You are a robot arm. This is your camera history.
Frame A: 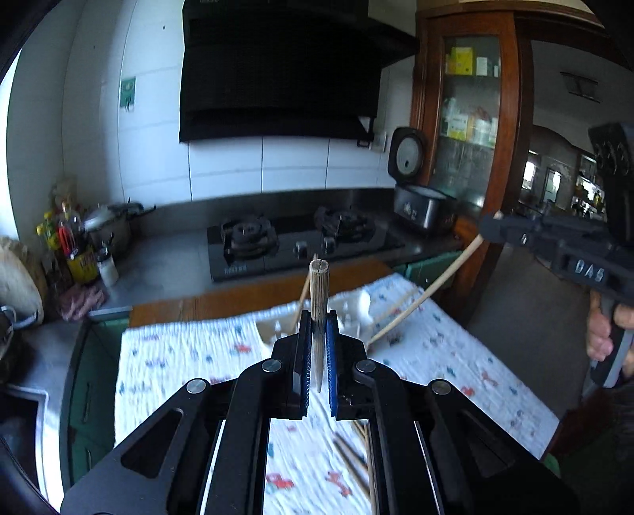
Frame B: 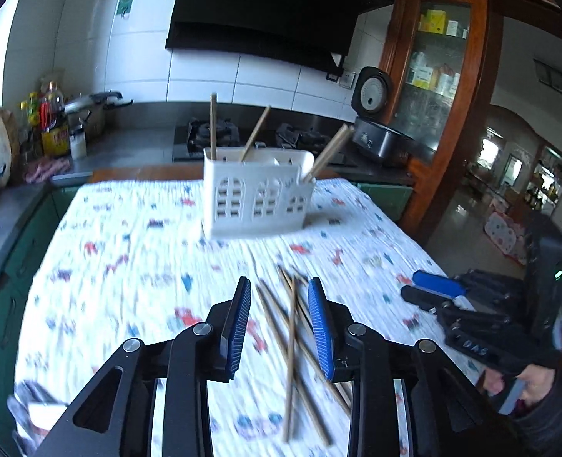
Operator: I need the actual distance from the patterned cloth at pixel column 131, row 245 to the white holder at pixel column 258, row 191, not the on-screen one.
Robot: 233 mm
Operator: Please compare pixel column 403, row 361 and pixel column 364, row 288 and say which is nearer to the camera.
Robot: pixel column 403, row 361
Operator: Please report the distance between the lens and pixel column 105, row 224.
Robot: 360 mm
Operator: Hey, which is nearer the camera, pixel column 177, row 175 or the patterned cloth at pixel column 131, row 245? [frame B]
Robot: the patterned cloth at pixel column 131, row 245
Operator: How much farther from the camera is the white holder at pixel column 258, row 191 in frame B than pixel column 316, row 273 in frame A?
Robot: 263 mm
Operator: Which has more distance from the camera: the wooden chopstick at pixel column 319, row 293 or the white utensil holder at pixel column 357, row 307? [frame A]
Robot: the white utensil holder
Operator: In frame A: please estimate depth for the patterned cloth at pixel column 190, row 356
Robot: 413 mm
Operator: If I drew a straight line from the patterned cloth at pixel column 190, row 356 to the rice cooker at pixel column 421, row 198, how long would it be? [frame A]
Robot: 1045 mm
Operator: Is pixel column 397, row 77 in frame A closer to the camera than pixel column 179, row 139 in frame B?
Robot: nope
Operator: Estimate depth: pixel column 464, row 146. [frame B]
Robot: 882 mm
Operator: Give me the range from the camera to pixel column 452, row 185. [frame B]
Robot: 1041 mm
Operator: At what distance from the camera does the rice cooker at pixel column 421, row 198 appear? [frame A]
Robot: 1019 mm
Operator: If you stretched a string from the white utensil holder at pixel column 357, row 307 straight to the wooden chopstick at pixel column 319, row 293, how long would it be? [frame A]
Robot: 330 mm
